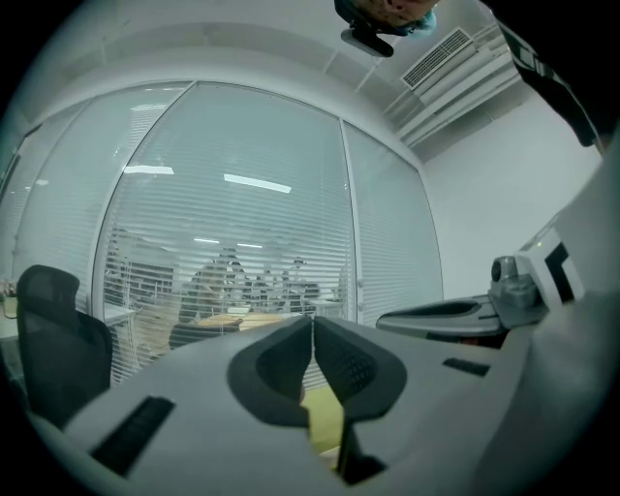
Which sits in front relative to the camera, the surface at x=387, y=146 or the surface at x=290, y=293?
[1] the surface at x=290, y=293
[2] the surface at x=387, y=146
1
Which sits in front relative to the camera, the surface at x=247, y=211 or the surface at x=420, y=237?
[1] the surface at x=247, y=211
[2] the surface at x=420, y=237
1
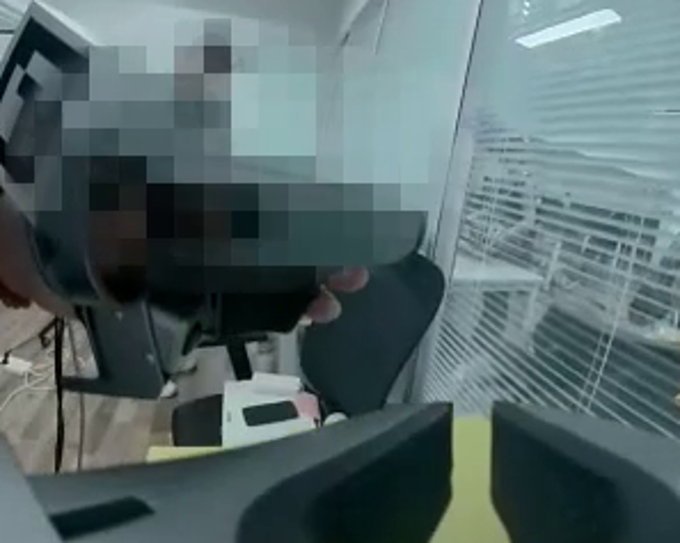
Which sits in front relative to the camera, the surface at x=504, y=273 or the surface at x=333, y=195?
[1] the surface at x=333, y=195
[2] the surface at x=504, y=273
1
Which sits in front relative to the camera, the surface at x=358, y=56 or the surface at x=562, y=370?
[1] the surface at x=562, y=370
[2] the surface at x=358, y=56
1
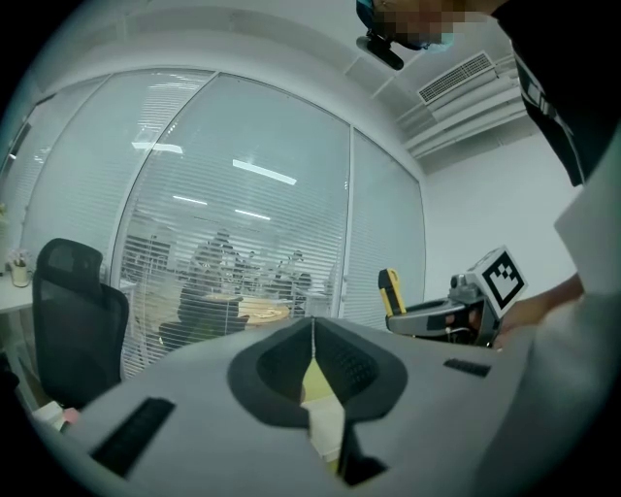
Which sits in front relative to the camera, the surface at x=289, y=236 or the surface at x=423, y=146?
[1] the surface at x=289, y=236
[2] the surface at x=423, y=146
1
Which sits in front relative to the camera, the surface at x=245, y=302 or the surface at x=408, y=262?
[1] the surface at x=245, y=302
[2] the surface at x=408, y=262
1
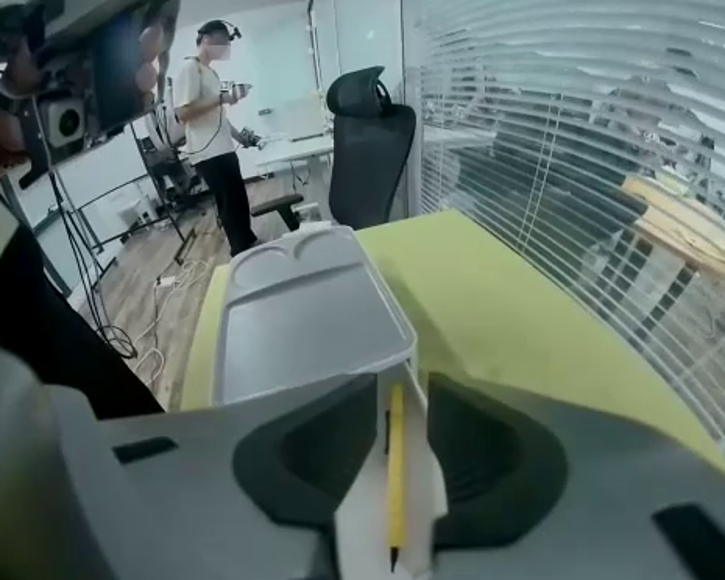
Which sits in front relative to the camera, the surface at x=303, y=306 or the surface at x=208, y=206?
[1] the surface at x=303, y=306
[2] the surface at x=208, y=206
1
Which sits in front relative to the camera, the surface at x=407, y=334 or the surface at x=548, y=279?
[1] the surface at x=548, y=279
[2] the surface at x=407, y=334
2
